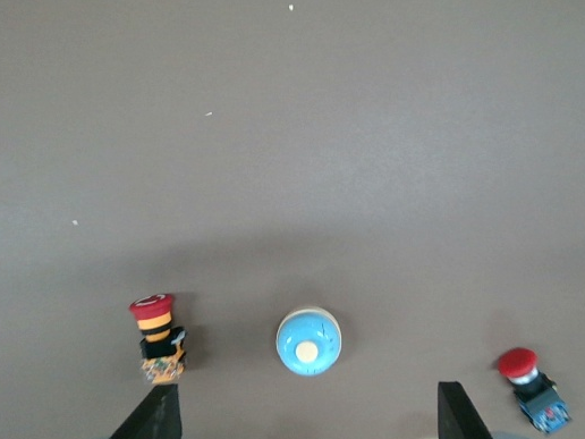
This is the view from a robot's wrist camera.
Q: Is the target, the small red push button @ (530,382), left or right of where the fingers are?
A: Right
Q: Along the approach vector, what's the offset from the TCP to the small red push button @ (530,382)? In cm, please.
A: About 23.9 centimetres
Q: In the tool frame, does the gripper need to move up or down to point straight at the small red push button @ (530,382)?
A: Down
